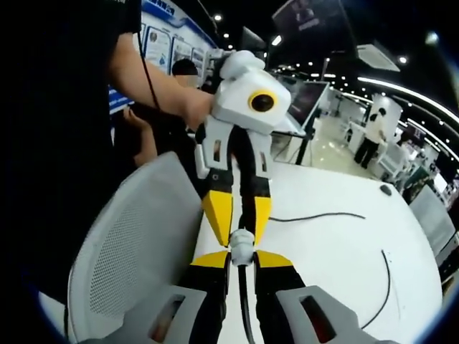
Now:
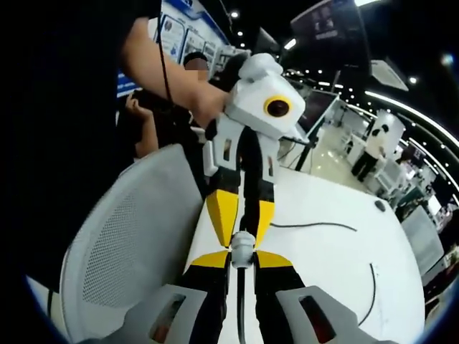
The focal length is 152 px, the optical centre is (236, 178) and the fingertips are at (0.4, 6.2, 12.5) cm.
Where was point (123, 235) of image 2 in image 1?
[127, 244]
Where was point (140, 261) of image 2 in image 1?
[146, 268]
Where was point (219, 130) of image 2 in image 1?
[208, 132]
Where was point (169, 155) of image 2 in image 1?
[164, 163]
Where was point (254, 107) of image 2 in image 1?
[239, 105]
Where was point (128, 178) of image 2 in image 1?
[127, 189]
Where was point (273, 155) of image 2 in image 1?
[266, 151]
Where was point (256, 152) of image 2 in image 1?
[248, 149]
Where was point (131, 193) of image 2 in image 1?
[132, 202]
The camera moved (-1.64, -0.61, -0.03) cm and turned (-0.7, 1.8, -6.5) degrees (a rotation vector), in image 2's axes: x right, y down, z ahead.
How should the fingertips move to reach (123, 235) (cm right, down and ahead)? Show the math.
In image 1: (127, 244)
Lens distortion: too large to triangulate
Depth by eye ≈ 18.4 cm
Right of the camera ≈ -18.3 cm
Down from the camera ≈ 9.2 cm
From the fingertips = (right, down, depth) − fingertips = (-18.3, 9.2, 18.4) − (0.4, 6.2, 12.5) = (-18.7, 3.0, 5.9) cm
Between the fingers? no
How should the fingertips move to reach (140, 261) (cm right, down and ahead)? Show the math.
In image 1: (146, 268)
Lens distortion: too large to triangulate
Depth by eye ≈ 20.3 cm
Right of the camera ≈ -17.1 cm
Down from the camera ≈ 14.8 cm
From the fingertips = (right, down, depth) − fingertips = (-17.1, 14.8, 20.3) − (0.4, 6.2, 12.5) = (-17.5, 8.6, 7.8) cm
Between the fingers? no
